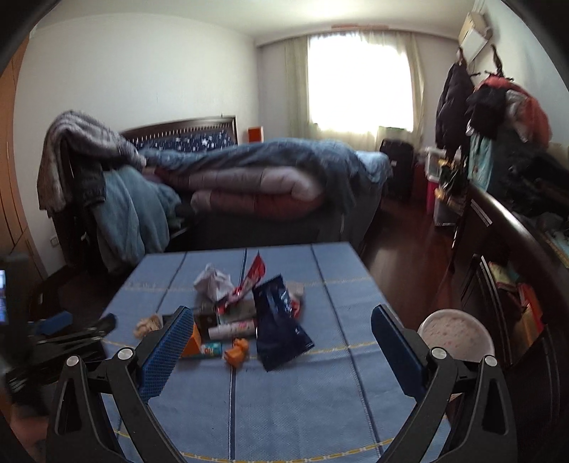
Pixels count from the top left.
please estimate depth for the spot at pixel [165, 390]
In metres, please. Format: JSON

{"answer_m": 0.220}

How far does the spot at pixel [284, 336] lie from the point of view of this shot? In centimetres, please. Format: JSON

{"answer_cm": 27.6}

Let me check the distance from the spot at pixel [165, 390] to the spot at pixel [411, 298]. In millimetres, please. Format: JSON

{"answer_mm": 1197}

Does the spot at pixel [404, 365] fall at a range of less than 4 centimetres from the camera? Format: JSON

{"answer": false}

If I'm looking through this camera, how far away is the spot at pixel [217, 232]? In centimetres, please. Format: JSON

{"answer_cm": 84.7}

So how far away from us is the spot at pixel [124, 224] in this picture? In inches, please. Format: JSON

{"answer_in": 22.9}

